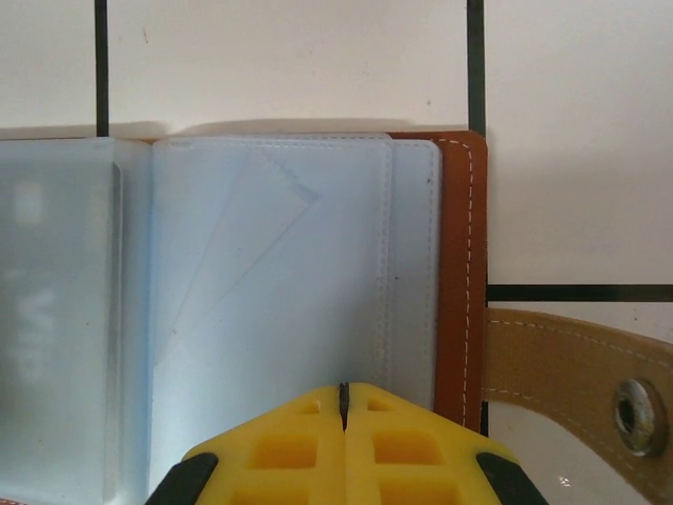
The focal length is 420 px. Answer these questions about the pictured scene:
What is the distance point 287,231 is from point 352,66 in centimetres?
4.5

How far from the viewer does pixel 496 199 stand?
0.318 feet

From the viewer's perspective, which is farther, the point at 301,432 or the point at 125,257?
the point at 125,257

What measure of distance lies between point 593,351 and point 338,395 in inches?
2.19

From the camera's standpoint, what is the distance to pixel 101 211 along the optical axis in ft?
0.330

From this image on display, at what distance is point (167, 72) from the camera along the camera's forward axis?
111mm

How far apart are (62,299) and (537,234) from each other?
0.117m

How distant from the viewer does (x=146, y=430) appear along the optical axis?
105 mm

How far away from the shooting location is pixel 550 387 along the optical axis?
9.2 centimetres

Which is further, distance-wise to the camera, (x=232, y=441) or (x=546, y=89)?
(x=546, y=89)

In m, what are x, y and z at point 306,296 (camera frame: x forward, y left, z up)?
(0.094, 0.007, -0.009)

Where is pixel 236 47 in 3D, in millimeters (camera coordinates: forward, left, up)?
(107, 26, 54)

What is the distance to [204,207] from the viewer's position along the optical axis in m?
0.098

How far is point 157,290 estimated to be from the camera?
0.099m

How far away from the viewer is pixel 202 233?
98mm

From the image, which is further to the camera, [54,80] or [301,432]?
[54,80]

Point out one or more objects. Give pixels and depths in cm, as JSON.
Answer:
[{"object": "metal snap", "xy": [638, 418], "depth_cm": 8.2}]

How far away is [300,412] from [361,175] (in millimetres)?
51
